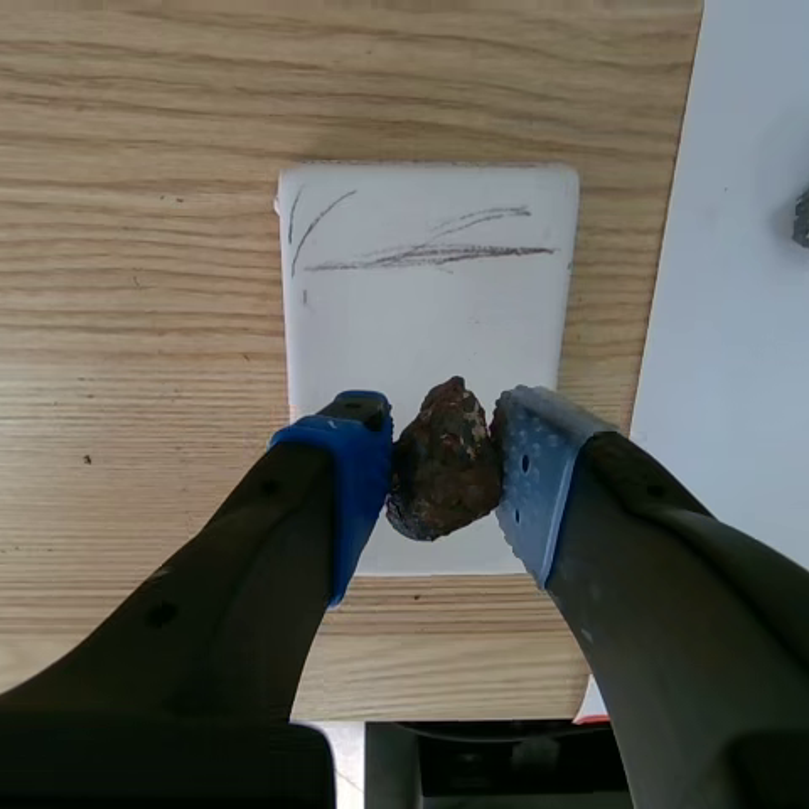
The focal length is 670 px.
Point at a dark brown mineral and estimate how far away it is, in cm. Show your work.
Location: (447, 459)
Edge pixels: (414, 420), (466, 525)
Apparent span = √((466 - 414)² + (525 - 420)²) = 117 px
Real span ≈ 2.4 cm
Depth = focal length · real span / apparent span = 670 · 2.4 / 117 = 13.7 cm
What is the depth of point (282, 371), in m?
0.165
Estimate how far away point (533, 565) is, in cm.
12.4
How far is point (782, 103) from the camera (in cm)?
14.2
